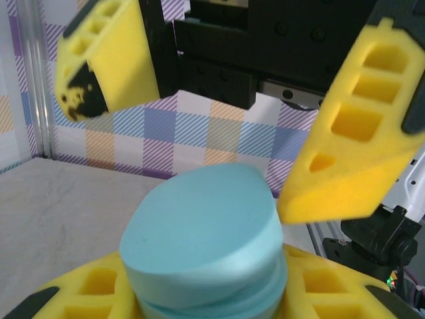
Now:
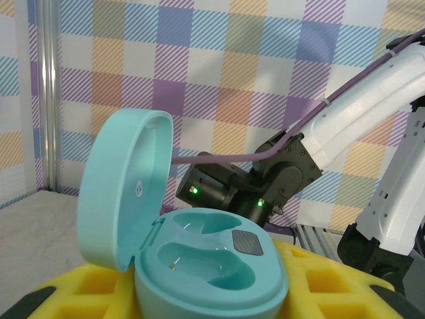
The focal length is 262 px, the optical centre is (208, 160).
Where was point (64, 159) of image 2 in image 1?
[57, 125]
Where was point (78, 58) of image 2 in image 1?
[62, 13]
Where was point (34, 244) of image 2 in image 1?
[29, 212]
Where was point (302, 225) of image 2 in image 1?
hidden
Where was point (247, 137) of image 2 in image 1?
hidden
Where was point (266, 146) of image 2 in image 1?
moved
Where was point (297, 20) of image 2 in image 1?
out of view
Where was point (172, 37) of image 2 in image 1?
out of view
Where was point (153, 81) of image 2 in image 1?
hidden
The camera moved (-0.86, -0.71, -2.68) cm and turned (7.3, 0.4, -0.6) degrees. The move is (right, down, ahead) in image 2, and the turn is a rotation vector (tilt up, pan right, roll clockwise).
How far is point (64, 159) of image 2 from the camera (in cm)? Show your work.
Same point in image 1: (57, 125)
Lens distortion: small
With the camera's turn undone = (57, 125) rotated by (-7.3, -0.4, 0.6) degrees = (56, 157)
Disparity in x = 56 - 64 = -8 px, too small to triangulate
Depth by eye ≈ 78.3 cm
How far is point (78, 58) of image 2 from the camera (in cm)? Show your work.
Same point in image 1: (62, 13)
Lens distortion: small
With the camera's turn undone = (62, 13) rotated by (-7.3, -0.4, 0.6) degrees = (70, 52)
Disparity in x = 70 - 78 = -8 px, too small to triangulate
Depth by eye ≈ 70.5 cm
